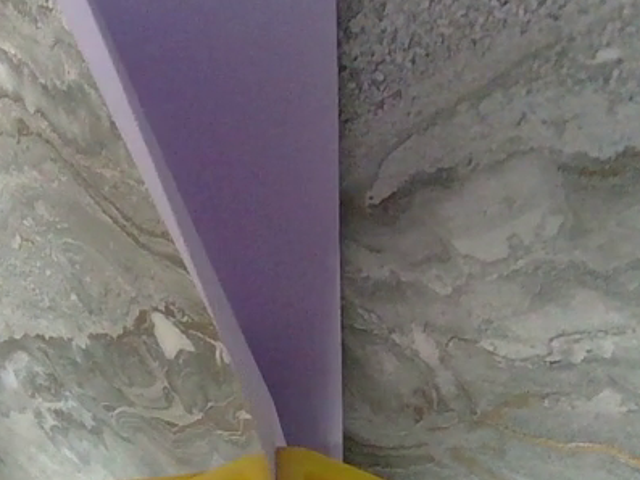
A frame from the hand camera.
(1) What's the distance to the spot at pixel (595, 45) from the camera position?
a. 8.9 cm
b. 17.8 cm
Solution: a.
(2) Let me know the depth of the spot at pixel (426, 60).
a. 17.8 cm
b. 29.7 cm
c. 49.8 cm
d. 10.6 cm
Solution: d.
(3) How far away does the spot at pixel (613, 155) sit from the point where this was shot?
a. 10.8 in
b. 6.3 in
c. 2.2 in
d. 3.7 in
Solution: d.
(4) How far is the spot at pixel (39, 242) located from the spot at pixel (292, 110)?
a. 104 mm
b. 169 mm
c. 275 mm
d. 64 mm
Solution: b.
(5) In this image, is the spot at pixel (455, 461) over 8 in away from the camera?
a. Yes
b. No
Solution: b.
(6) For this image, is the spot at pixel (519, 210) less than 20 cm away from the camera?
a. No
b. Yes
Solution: b.
